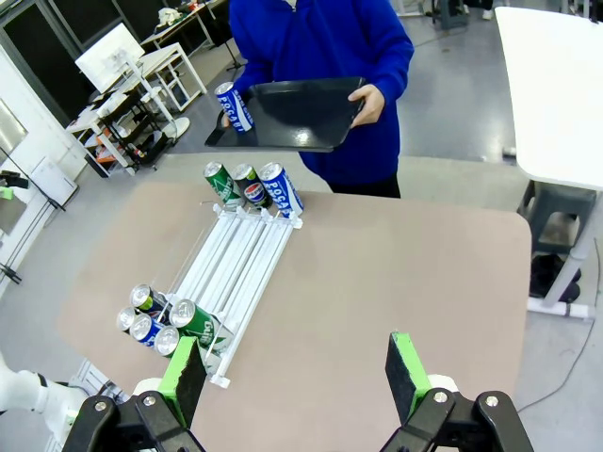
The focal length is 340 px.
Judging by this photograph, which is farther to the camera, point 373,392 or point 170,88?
point 170,88

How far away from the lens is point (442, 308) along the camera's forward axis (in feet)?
1.731

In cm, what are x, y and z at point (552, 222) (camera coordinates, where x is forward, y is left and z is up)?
(136.3, -123.3, 5.0)

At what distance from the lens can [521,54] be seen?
0.870 m

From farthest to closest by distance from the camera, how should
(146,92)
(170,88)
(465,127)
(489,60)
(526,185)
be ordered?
1. (170,88)
2. (146,92)
3. (489,60)
4. (465,127)
5. (526,185)

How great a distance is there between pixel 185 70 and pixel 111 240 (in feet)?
12.768

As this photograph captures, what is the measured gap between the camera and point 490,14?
9.413ft

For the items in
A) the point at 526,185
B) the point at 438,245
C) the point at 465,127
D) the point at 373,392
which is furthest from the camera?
the point at 465,127

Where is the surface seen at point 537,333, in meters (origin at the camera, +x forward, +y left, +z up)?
(1.194, -1.027, -0.441)

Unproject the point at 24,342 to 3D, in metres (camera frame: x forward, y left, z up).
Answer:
(2.155, 2.433, -0.959)

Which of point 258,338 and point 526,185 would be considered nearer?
point 258,338

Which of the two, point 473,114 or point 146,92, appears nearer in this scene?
point 473,114

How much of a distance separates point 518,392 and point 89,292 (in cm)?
162.1

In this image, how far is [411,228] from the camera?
0.642 meters

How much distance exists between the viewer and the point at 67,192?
10.431 ft

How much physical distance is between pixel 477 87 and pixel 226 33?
333.6cm

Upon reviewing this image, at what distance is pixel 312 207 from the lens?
759mm

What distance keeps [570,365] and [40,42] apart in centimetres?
519.5

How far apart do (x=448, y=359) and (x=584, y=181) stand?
19.64 inches

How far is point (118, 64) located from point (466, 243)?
2.962m

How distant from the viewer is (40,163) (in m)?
2.825

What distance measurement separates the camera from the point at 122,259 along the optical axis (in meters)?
0.906

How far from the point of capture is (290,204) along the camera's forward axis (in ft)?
2.398
